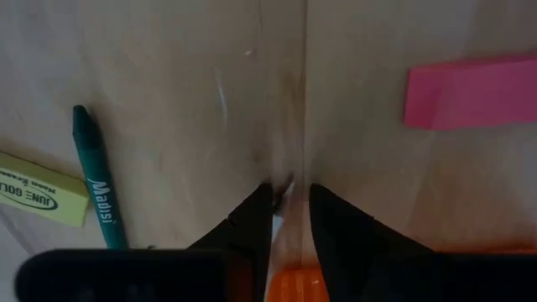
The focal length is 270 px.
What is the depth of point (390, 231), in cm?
6.8
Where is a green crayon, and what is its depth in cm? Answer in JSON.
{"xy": [97, 184], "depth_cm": 9.9}
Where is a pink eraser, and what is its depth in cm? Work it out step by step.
Position in the image: (471, 91)
Opposite edges: (467, 58), (473, 126)
Size in pixels = sqrt((473 - 467)^2 + (126 - 58)^2) = 68 px
Physical size: about 2.1 cm
Distance from the camera = focal length * physical size / size in pixels = 270 * 2.1 / 68 = 8.3 cm
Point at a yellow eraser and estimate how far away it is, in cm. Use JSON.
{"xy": [38, 190], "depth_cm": 10.2}
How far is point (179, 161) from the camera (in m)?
0.100
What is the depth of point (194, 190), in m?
0.107
